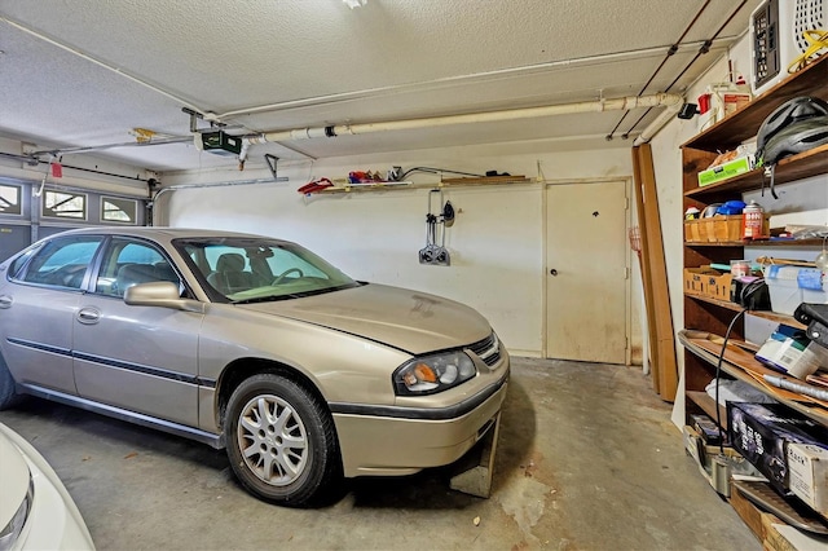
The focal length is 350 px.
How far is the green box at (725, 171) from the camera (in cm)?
181.6
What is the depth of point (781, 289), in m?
1.505
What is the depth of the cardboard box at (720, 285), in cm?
188.2
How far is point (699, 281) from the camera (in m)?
2.125
